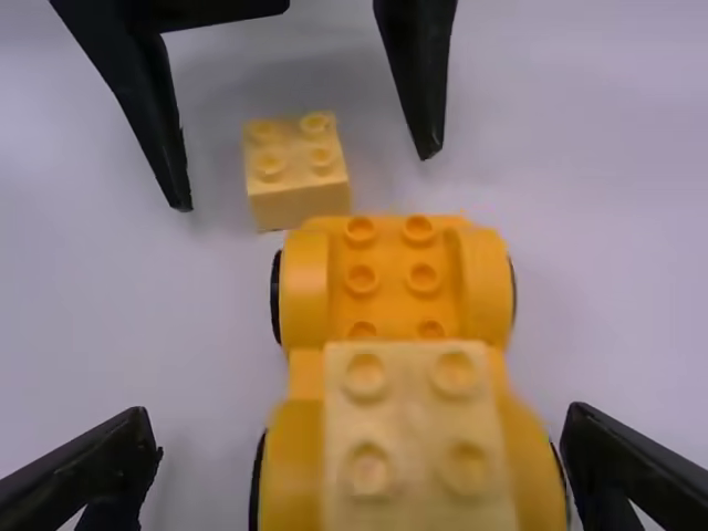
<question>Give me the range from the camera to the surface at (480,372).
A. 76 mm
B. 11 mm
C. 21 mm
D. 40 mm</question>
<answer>A</answer>
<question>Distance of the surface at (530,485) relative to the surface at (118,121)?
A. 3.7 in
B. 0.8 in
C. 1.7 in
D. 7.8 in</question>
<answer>D</answer>
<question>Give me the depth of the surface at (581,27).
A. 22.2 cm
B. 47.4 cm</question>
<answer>A</answer>
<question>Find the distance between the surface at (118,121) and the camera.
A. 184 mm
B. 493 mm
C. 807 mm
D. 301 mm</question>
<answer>A</answer>
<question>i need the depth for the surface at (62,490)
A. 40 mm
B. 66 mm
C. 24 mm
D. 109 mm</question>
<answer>B</answer>
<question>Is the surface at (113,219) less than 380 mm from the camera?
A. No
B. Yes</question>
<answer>B</answer>
